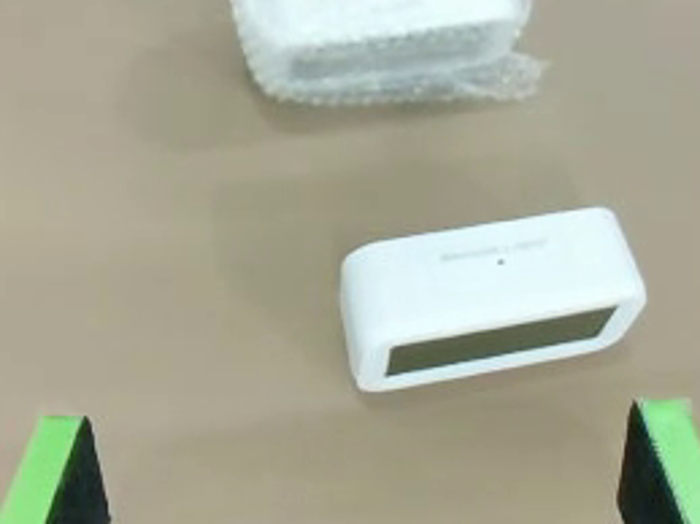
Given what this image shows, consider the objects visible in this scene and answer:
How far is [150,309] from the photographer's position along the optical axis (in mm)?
493

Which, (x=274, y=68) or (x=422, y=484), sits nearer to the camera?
(x=422, y=484)

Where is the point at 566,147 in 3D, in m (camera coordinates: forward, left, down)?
(0.548, -0.123, -0.064)

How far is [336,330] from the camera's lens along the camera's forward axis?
49.4cm

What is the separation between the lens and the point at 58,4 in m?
0.573

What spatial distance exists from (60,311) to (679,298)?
325mm

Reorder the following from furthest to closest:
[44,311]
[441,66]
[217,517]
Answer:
[441,66], [44,311], [217,517]

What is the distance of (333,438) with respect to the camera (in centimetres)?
47.0

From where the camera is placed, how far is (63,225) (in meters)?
0.510

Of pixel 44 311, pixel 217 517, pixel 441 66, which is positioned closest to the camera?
pixel 217 517

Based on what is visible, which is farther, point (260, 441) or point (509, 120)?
point (509, 120)

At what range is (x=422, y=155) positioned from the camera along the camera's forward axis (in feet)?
1.775

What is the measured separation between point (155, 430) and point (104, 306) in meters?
0.071

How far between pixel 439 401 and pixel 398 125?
161 mm

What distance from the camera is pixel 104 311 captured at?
1.611ft

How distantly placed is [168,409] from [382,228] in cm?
14.6

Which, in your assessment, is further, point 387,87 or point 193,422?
point 387,87

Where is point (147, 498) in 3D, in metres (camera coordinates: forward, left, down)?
(0.452, 0.095, 0.113)

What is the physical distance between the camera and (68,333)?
0.485 meters

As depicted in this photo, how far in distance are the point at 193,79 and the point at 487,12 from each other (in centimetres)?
17.5

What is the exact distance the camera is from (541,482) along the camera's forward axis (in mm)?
466

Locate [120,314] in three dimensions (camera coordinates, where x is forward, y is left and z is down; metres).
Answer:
(0.492, 0.116, 0.028)

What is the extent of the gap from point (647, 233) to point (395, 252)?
17.0 cm
